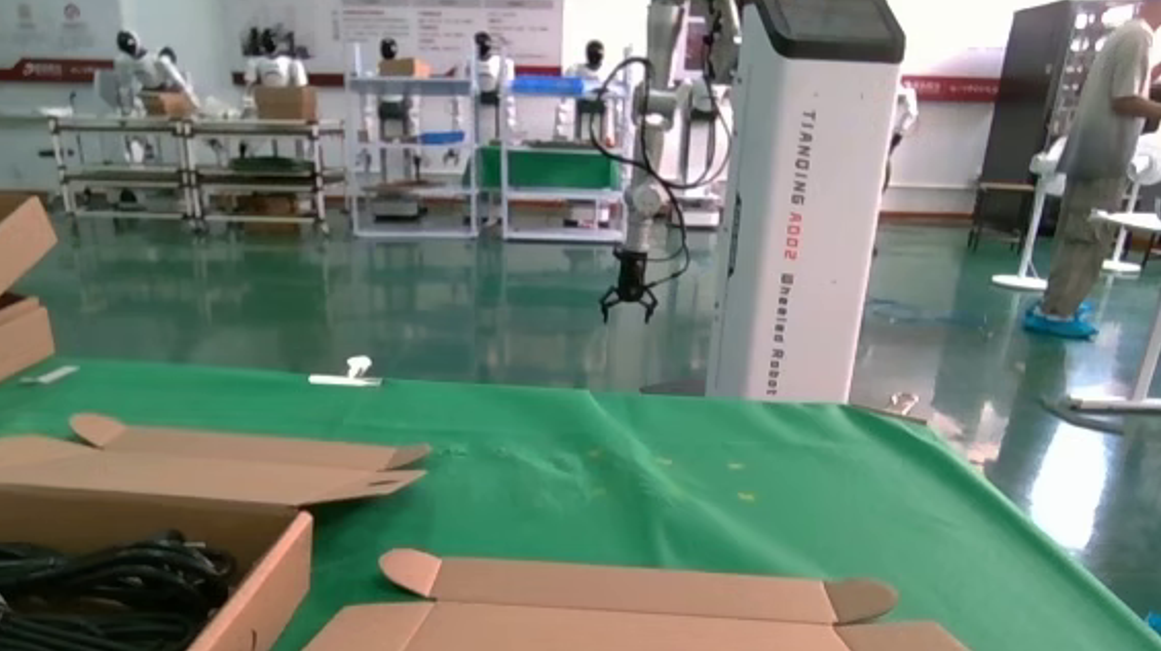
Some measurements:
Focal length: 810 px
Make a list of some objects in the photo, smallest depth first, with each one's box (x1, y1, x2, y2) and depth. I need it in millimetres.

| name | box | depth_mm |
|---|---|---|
| white metal shelf | [347, 74, 477, 97] | 4501 |
| dark metal cabinet | [980, 0, 1136, 232] | 4524 |
| metal rack | [181, 119, 347, 234] | 4728 |
| metal rack | [47, 115, 193, 226] | 4865 |

